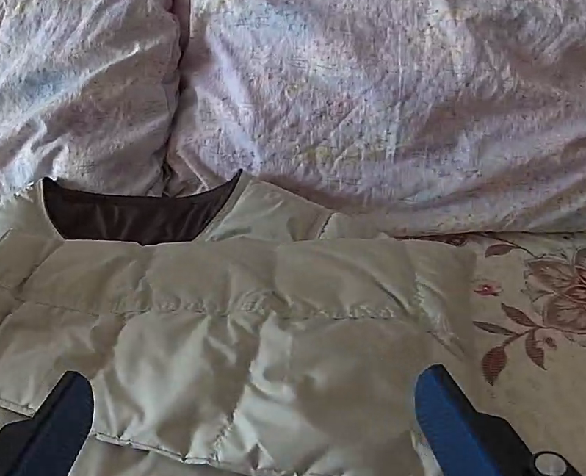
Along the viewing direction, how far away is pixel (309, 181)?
Approx. 43.3 centimeters
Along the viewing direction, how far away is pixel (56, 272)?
Approx. 30.6 centimeters
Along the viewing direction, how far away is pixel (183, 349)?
Approx. 24.3 centimeters
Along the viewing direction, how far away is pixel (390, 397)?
Approx. 21.6 centimeters
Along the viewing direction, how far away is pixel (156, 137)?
Approx. 43.9 centimeters
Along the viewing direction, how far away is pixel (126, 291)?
Approx. 29.4 centimeters
